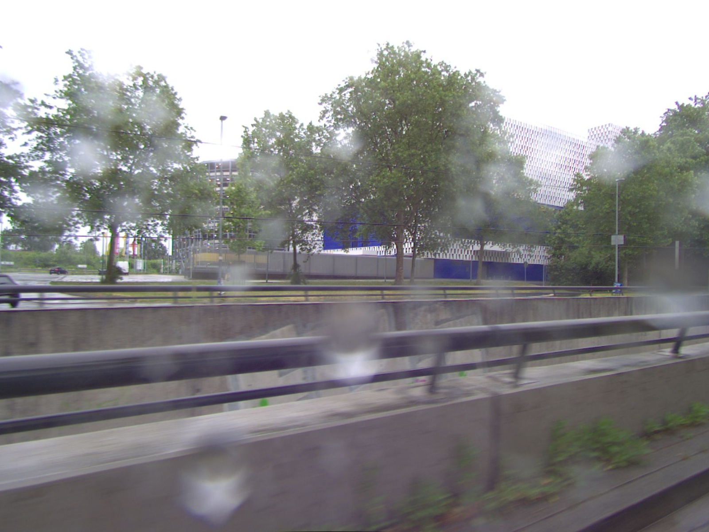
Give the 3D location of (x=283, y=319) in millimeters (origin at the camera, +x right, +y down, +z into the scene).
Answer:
(-1715, 1234, 10420)

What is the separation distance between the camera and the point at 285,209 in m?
39.9

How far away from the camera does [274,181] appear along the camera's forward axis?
123ft

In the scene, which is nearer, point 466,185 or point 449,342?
point 449,342

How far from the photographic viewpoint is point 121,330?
848 centimetres

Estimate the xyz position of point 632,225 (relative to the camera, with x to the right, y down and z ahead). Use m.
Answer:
(26.98, -3.77, 43.65)

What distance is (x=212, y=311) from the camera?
950 cm

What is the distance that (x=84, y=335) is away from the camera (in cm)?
811

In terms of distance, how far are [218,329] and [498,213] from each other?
47562 mm

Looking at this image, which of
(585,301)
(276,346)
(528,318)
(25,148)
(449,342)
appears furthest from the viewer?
(25,148)

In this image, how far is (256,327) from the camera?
10064 mm

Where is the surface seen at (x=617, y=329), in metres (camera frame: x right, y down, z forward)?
(11.11, 2.57, 18.91)

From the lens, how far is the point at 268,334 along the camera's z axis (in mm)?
10188

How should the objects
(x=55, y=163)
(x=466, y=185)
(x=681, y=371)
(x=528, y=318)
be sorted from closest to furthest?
(x=681, y=371)
(x=528, y=318)
(x=55, y=163)
(x=466, y=185)

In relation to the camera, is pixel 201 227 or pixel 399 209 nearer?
pixel 201 227

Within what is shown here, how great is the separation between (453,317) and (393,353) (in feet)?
8.33

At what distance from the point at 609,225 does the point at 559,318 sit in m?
34.8

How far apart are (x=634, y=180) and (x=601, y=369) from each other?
33.5m

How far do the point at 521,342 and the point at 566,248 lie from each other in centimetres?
5567

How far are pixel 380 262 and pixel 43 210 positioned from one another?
134ft

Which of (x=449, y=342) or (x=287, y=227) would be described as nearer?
(x=449, y=342)

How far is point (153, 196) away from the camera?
3181cm

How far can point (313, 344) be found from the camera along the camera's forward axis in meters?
10.9
